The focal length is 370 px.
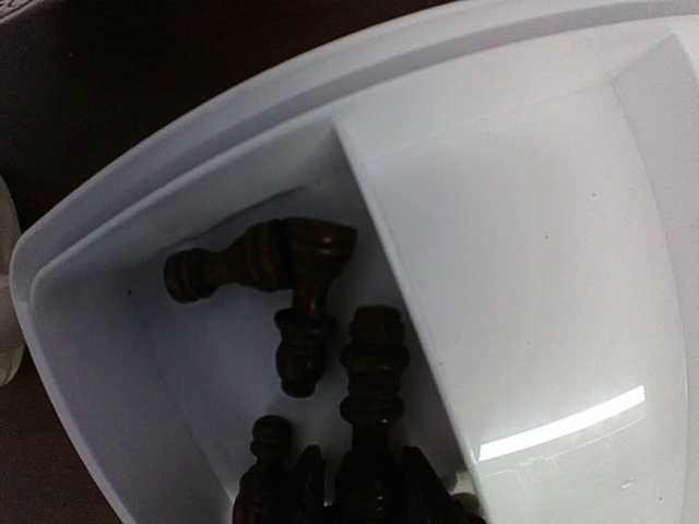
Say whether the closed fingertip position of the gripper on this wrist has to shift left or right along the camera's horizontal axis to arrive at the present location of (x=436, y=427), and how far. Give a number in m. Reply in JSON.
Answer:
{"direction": "right", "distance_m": 0.020}

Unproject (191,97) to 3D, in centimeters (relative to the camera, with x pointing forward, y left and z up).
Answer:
(9.3, 5.0, 5.2)

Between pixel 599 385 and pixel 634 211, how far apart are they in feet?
0.167

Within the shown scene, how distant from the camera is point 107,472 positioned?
0.064m

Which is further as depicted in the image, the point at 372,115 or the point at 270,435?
the point at 270,435

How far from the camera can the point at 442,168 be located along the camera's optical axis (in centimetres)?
8.6

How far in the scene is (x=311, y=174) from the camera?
0.274 feet

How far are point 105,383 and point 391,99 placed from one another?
0.307 feet

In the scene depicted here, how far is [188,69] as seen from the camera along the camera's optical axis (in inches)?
3.64

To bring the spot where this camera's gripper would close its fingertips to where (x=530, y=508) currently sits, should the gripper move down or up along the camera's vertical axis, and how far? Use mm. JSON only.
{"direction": "down", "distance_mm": 23}

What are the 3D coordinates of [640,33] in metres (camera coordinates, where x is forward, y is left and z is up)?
(0.054, -0.064, 0.054)

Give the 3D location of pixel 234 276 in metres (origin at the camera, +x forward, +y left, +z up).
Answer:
(0.081, 0.029, -0.001)

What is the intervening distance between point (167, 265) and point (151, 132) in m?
0.047

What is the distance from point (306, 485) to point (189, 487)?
0.143ft

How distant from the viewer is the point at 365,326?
81 mm

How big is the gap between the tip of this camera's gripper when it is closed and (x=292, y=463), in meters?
0.021

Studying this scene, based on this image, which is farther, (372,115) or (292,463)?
(292,463)

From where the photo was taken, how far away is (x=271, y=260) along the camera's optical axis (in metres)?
0.076

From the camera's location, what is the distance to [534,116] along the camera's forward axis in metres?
0.082

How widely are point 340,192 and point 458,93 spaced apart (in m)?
0.038

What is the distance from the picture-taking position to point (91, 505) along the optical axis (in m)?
0.115

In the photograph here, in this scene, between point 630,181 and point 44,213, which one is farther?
point 44,213

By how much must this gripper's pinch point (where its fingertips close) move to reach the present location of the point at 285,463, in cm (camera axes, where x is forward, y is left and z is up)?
(0.2, 2.2, -0.2)

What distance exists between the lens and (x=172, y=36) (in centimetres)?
9.2

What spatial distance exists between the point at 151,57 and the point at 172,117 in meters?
0.027
